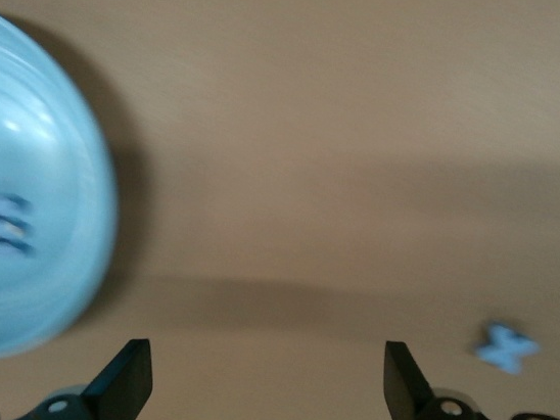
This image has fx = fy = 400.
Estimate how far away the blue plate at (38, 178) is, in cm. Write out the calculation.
Actual span ≈ 15.8 cm
Opposite edges: (39, 48), (39, 343)
Span in the image = 343 - 48 = 295 px
Depth = focal length · actual span / span in the image = 400 · 15.8 / 295 = 21.4 cm
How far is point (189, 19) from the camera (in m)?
0.211
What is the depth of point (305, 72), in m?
0.213
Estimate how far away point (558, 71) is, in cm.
20.6
